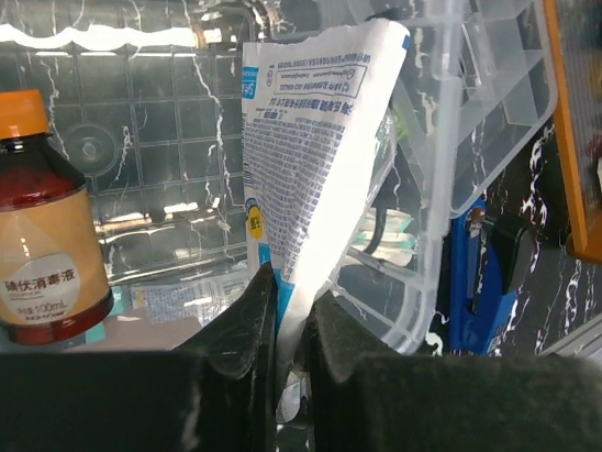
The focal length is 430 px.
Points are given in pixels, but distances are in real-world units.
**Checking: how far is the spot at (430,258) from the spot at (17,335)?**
~169 millimetres

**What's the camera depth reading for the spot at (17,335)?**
~172 millimetres

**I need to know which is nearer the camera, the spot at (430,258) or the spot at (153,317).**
The spot at (430,258)

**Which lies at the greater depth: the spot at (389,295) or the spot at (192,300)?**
The spot at (192,300)

